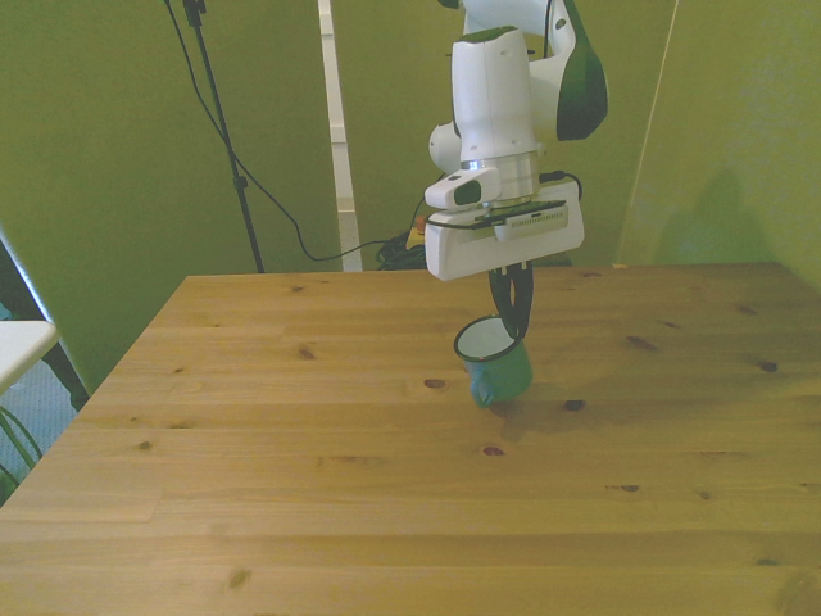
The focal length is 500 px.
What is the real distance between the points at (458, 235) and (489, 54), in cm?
18.5
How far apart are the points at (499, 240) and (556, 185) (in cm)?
10.2
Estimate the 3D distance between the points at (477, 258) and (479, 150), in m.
0.118
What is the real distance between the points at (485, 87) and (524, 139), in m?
0.067
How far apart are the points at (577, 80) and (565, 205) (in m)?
0.138
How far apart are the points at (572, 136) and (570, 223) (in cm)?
10.6
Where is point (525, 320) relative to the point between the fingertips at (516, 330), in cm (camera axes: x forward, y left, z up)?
-1.2, -0.9, 1.3
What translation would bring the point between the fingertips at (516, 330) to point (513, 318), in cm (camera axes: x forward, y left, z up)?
-1.8, 0.7, 1.5
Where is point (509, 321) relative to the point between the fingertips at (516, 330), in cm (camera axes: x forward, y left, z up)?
-1.8, 1.2, 1.2
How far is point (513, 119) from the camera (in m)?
0.527
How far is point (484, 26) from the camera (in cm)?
73.5
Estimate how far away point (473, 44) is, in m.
0.512
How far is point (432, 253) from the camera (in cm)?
56.7
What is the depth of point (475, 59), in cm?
51.2
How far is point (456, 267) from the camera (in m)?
0.571
